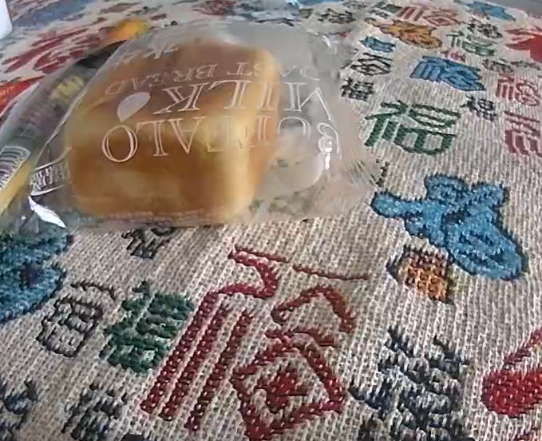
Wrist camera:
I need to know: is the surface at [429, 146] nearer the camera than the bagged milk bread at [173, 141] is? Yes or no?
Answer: No
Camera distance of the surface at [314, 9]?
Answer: 386 millimeters
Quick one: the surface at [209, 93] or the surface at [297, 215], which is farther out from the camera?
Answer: The surface at [297, 215]
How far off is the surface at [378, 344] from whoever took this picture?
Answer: 136 millimeters
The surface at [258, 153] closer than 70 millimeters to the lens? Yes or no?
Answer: No
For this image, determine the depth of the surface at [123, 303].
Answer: 153 millimeters
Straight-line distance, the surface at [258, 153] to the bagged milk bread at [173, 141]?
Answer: 28 millimeters
